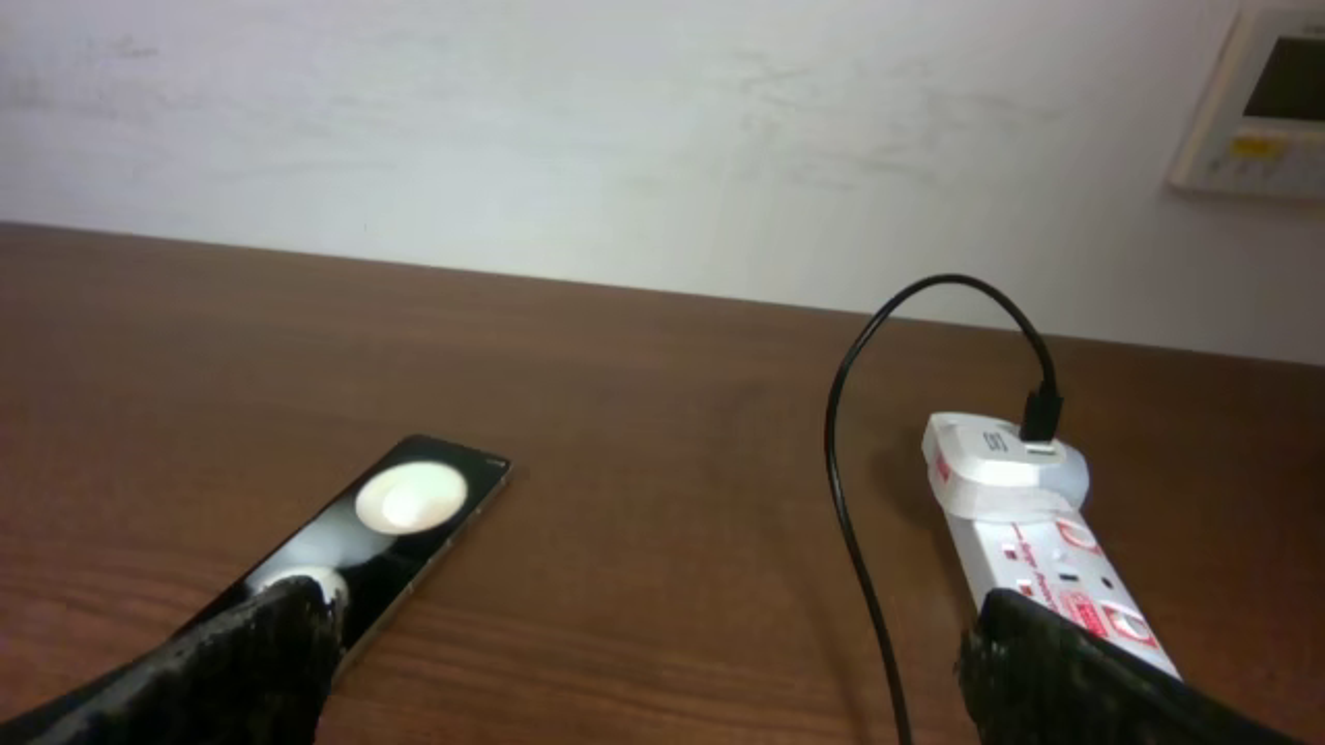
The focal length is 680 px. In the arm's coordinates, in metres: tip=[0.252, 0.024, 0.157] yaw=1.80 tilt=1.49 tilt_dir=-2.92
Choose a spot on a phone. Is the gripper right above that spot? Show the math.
Phone: pixel (384, 528)
Where the gripper would land: below the image
Error right in the image ≈ -0.128 m
Error up in the image ≈ 0.186 m
Image right, in the arm's axes = (cos(yaw), sin(yaw)) = (cos(1.80), sin(1.80)) = (-0.227, 0.974)
Image up, in the arm's axes = (-sin(yaw), cos(yaw)) = (-0.974, -0.227)
Move = error right × image right + error up × image up = -0.128 × (-0.227, 0.974) + 0.186 × (-0.974, -0.227) = (-0.152, -0.167) m
New position = tip + move = (0.252, 0.024) + (-0.152, -0.167) = (0.100, -0.143) m
Distance to move = √((-0.152)² + (-0.167)²) = 0.226 m
Lined up (within 0.02 m)? 0.226 ≥ 0.02, so no
